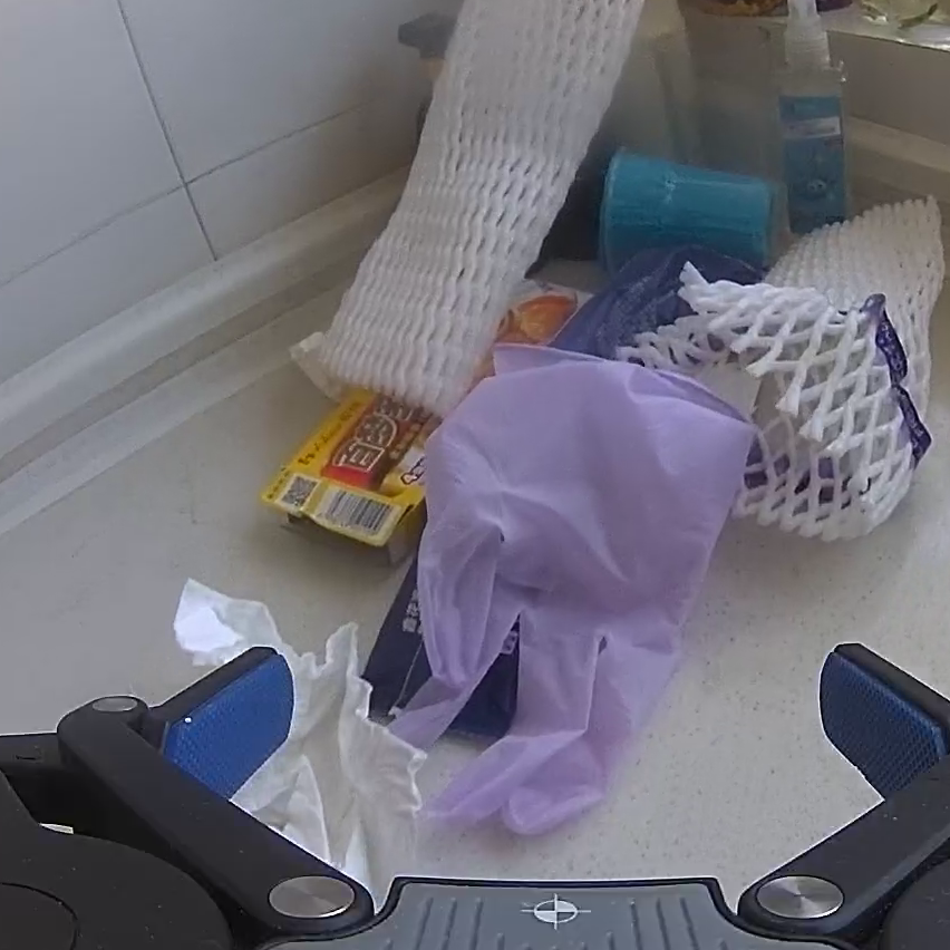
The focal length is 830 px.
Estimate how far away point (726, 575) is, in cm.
27.1
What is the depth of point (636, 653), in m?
0.23
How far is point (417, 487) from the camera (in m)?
0.30
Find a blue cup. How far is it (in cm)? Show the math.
Location: (657, 205)
Opposite edges: (600, 210), (773, 220)
Apparent size = sqrt((773 - 600)^2 + (220 - 210)^2) = 173 px
True size: about 8.5 cm
Distance = focal length * true size / apparent size = 830 * 8.5 / 173 = 40.8 cm
